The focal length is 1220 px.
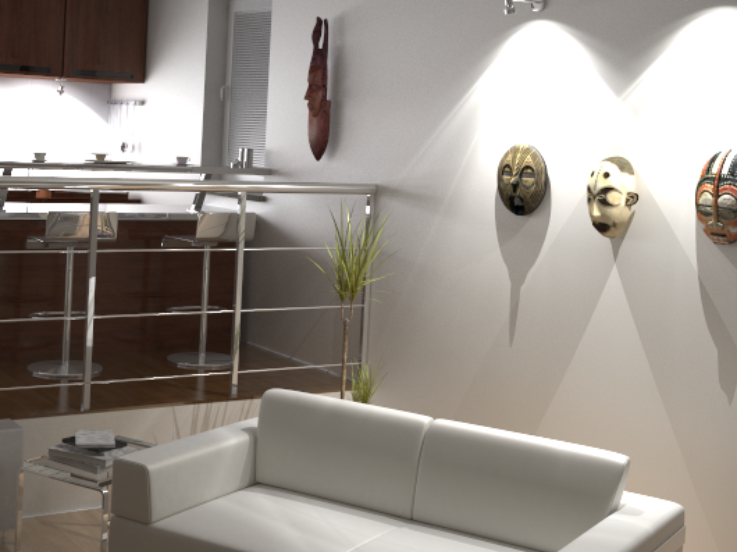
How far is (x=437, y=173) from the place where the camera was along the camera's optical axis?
5.85m

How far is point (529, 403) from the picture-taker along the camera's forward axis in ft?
17.6

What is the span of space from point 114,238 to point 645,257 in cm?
278

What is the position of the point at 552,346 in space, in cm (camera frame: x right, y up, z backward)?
(78, -29, -523)

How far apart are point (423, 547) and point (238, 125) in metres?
4.20

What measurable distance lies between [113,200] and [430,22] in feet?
11.6

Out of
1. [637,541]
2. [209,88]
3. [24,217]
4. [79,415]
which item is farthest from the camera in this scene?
[209,88]

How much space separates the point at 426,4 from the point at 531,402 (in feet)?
6.51

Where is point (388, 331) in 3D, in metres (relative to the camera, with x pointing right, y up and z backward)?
(0.10, -0.27, -6.22)

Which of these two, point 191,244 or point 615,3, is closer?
point 615,3

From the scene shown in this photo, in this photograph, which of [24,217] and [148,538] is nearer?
[148,538]

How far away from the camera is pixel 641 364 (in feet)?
15.8

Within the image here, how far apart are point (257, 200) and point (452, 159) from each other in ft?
5.93

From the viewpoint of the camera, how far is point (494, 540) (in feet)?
14.0

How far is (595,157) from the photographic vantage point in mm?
4981

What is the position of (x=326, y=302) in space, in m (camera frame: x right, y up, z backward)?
(-0.23, -0.14, -6.69)

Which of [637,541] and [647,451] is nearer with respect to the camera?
[637,541]

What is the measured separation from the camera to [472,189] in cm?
564

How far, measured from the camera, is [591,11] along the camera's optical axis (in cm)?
497

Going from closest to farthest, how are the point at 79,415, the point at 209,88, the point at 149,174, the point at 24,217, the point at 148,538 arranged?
1. the point at 148,538
2. the point at 79,415
3. the point at 24,217
4. the point at 209,88
5. the point at 149,174

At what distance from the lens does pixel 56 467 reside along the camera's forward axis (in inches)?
188

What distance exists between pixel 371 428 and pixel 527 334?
1097mm

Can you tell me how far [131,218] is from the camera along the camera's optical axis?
22.5 feet
